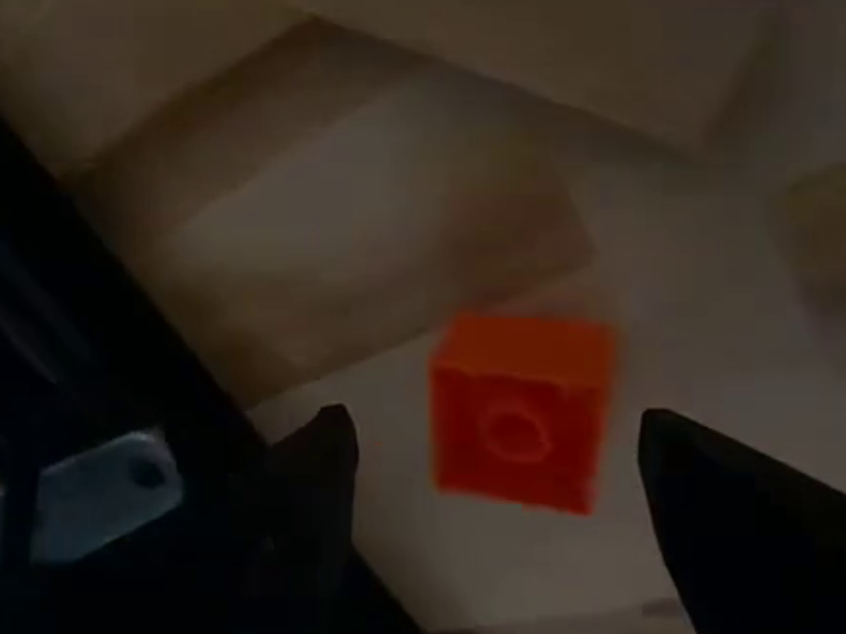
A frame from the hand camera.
[request] Depth of the orange-red block from the viewer? Roughly is fine.
[reply] Its depth is about 0.11 metres.
